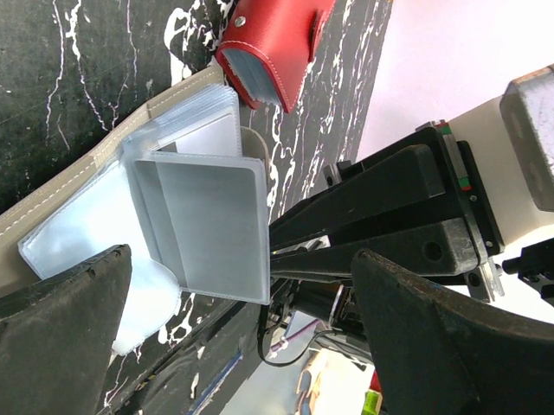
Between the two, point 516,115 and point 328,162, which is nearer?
point 516,115

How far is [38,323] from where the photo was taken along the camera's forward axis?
8.0cm

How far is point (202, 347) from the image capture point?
317mm

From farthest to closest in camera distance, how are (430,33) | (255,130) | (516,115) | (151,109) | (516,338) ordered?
(430,33) → (255,130) → (151,109) → (516,115) → (516,338)

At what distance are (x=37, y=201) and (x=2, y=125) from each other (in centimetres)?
2.7

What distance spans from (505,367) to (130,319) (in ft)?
0.476

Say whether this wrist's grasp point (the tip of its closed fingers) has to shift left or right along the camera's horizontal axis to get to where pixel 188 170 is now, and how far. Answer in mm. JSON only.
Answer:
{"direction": "left", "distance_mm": 22}

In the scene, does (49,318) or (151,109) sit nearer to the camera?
(49,318)

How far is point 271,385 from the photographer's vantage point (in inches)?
22.95

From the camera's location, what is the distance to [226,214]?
0.166m

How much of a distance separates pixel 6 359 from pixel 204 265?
0.402 feet

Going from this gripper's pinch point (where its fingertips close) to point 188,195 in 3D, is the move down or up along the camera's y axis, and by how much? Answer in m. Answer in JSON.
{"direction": "up", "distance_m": 0.024}

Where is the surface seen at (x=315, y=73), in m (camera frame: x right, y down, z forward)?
(0.037, -0.131, 0.372)

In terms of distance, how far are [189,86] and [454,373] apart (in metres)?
0.169

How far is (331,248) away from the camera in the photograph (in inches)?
7.20

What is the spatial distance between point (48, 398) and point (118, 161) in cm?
9.5

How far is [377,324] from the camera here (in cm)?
12.6

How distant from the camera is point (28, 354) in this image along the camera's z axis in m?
0.076

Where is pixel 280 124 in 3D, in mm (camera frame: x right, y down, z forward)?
(3, -72, 327)

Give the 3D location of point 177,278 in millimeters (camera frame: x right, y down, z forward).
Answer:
(-54, 38, 196)

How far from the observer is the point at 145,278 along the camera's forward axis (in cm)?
17.4

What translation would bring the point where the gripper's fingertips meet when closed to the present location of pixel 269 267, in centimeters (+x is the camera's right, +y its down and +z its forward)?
(1.1, 1.1, 3.9)

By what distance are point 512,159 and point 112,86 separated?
0.535 feet

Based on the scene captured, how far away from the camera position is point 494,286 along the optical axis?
0.531 ft

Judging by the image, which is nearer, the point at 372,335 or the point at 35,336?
the point at 35,336

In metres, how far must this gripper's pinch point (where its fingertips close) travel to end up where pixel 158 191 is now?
0.049

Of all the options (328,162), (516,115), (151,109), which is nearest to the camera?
(516,115)
